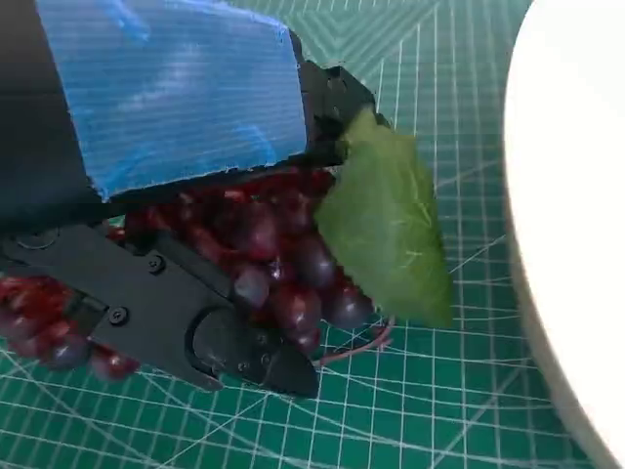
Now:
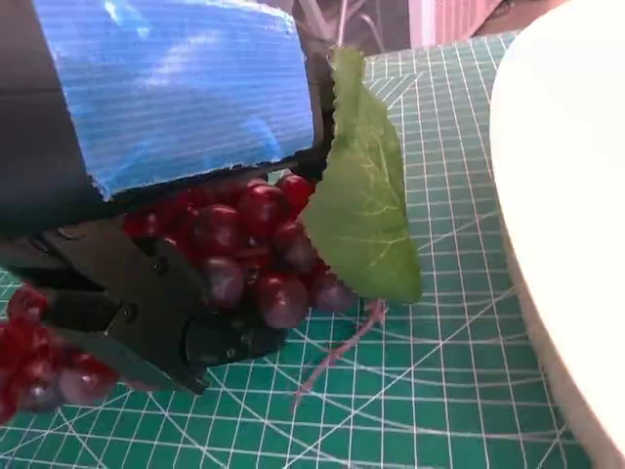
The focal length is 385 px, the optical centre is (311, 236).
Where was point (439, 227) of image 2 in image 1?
[444, 174]
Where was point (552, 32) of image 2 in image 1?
out of view
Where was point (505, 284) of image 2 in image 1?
[499, 235]
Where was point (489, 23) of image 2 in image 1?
out of view
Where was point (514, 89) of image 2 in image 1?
[538, 44]
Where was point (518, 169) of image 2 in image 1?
[529, 136]
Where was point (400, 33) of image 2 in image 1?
out of view
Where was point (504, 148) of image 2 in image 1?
[519, 113]
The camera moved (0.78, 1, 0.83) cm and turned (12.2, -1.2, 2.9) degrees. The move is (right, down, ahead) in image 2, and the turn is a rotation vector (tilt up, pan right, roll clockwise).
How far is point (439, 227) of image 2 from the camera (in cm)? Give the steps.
In image 1: (444, 174)
Lens distortion: small
Corrected for the turn = (444, 174) rotated by (-12.2, 1.2, -2.9) degrees = (450, 250)
Disparity in y = 250 - 227 = 23 px
Pixels from centre = 250 - 236 = 14 px
Depth = (focal length × move down - pixels from centre × move ahead) / disparity = (385 × 1 - 14 × 0.83) / 23 = (385 - 11.62) / 23 = 373.38 / 23 = 16.2 cm
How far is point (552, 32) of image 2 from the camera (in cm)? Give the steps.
In image 1: out of view, so can't triangulate
Estimated depth ≈ 15.1 cm
